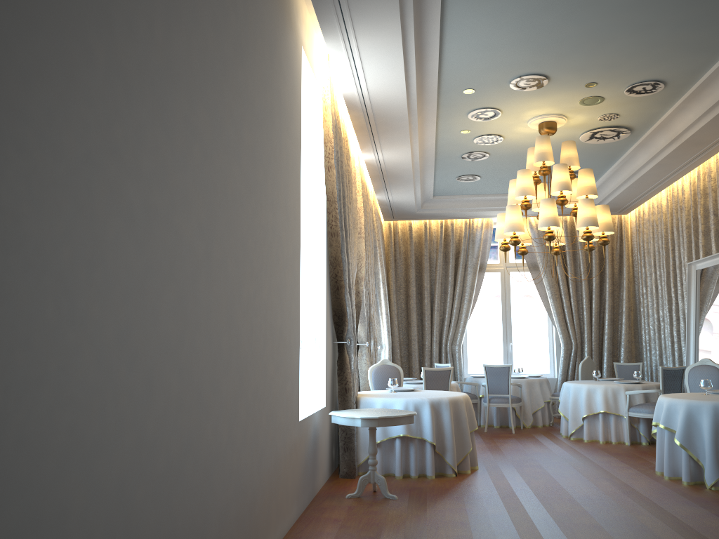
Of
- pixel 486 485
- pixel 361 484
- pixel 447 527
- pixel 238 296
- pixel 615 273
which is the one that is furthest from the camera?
pixel 615 273

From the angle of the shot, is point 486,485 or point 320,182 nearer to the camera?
point 486,485

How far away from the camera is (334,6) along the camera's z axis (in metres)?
4.94

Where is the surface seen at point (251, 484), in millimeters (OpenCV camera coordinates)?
(-647, 1292, 3738)

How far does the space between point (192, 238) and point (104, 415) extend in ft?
3.34

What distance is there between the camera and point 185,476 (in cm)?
272

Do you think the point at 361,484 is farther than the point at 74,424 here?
Yes

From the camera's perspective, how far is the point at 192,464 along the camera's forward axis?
281 centimetres

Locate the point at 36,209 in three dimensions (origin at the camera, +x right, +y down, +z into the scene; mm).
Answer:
(-889, -165, 1715)

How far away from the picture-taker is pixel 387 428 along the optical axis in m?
6.72

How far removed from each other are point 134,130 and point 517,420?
986cm

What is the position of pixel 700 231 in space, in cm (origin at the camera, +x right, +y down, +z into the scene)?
(516, -58, 942)

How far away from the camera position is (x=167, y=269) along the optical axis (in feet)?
8.46

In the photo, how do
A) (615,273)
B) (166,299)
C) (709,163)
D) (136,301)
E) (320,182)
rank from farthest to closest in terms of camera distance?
(615,273) → (709,163) → (320,182) → (166,299) → (136,301)

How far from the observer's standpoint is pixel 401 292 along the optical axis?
13164 mm

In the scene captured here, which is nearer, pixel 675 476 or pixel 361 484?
pixel 361 484

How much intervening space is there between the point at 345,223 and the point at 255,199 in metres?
3.11

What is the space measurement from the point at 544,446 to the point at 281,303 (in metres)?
5.63

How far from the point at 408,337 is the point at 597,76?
7295mm

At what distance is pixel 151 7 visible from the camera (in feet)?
8.11

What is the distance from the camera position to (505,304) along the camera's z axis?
13.1 meters

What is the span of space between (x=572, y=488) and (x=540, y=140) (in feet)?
13.6

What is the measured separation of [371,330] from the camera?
9.52 metres
